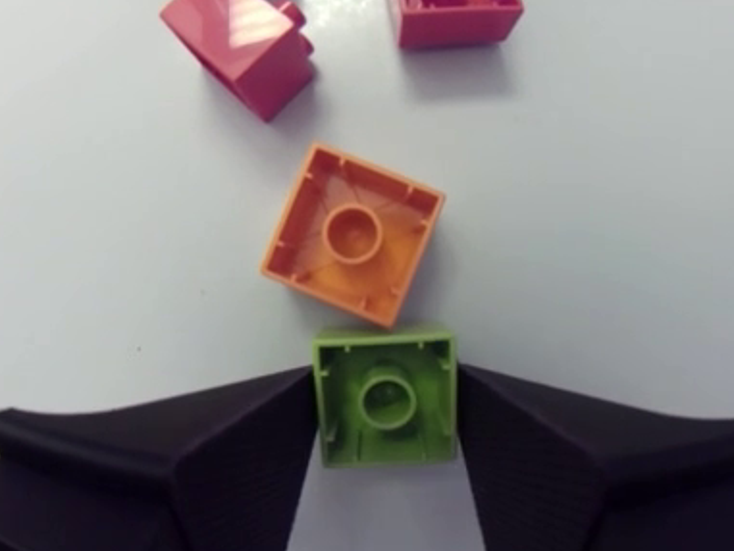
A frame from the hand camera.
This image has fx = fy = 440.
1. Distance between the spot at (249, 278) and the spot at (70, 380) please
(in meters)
0.076 m.
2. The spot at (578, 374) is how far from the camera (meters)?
0.117 m.
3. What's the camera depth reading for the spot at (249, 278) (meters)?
0.117 m.
